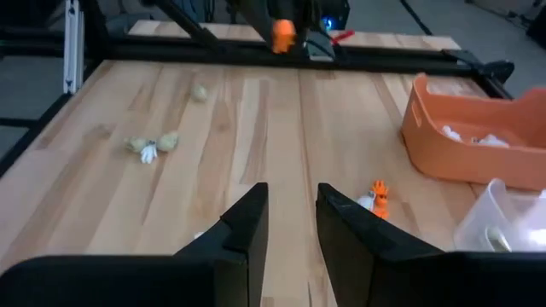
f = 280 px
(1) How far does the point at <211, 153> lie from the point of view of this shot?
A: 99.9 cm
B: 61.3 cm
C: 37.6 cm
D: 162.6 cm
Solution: C
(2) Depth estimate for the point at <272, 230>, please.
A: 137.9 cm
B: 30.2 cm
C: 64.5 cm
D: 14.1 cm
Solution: B
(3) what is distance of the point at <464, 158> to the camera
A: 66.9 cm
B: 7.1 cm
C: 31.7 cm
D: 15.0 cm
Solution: C
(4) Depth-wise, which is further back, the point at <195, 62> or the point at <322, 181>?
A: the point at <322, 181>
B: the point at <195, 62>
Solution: B
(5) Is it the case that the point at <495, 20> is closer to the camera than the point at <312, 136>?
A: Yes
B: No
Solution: B
